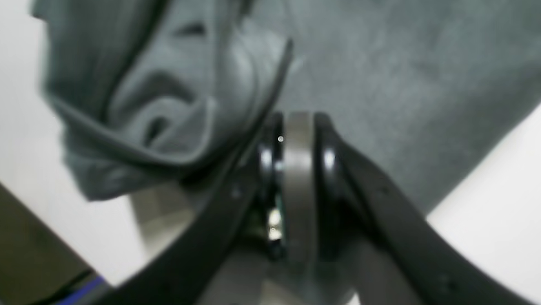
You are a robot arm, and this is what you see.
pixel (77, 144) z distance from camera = 12.5 centimeters
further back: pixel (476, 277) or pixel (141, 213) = Pixel (141, 213)
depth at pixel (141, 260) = 21.5 centimeters
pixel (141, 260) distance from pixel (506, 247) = 20.2 centimeters
